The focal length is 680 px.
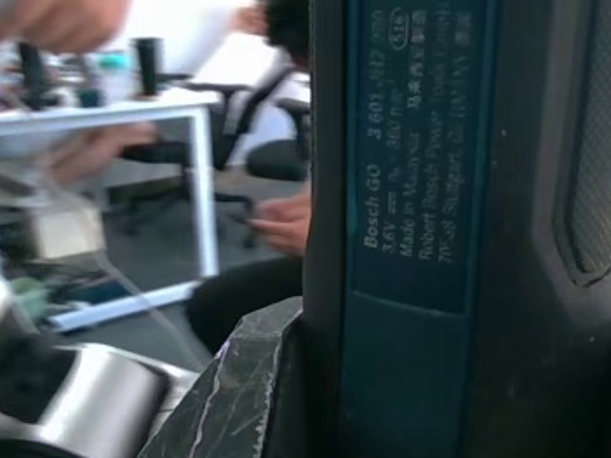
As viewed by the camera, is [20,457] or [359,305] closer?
[359,305]

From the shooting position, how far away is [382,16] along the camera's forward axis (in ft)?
0.206

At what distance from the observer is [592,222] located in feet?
0.213

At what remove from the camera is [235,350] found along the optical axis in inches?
3.14

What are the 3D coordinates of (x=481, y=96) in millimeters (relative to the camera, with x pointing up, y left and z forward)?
(12, -16, 60)

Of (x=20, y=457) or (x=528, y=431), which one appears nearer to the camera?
(x=528, y=431)

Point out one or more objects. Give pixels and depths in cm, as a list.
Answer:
- handle [472, 176]: 6.2 cm

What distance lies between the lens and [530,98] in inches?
2.36

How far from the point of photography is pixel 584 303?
0.223 ft

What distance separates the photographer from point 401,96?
63mm

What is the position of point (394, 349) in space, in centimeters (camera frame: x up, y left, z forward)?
(-1.2, -0.9, 7.2)

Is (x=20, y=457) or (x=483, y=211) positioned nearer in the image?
(x=483, y=211)

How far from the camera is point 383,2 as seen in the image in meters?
0.062

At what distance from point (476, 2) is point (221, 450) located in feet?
0.152

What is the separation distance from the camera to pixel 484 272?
6.5 cm
